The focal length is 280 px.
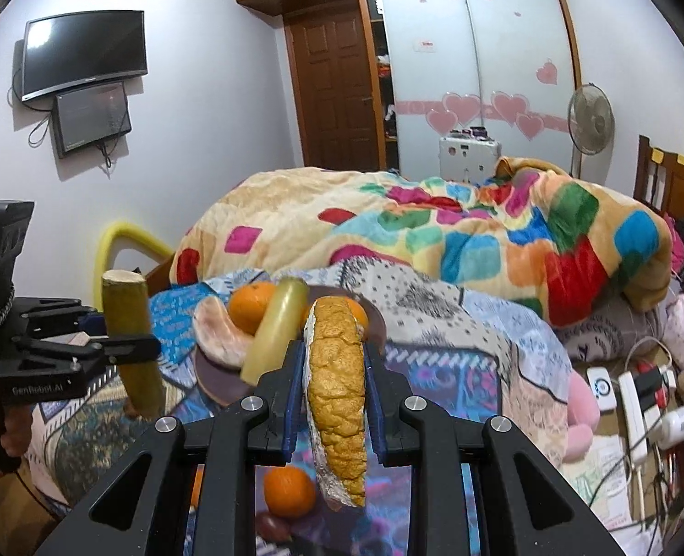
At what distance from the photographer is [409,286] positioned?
393mm

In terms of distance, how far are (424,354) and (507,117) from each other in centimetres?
196.3

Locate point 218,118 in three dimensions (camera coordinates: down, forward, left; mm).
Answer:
(-1107, 1591, 836)

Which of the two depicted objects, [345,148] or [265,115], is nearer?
[265,115]

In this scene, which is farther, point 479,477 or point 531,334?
point 531,334

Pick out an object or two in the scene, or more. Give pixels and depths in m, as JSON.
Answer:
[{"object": "fruit wedge", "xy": [338, 390], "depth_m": 0.092}]

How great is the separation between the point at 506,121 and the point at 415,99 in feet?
2.125

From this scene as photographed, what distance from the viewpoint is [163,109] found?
1.150m

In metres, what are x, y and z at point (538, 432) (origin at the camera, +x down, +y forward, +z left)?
(0.210, 0.279, -0.276)

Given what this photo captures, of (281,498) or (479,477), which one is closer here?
(479,477)

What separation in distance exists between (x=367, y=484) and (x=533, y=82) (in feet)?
7.287

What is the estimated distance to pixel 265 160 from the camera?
2.223m

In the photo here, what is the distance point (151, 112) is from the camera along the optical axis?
107.7 cm

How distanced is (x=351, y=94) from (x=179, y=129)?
5.214ft

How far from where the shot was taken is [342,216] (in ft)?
2.212

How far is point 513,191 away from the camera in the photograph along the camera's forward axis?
0.721 metres

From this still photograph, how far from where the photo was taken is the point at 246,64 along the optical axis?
1.733 m

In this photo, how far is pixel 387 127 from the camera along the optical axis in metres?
1.825
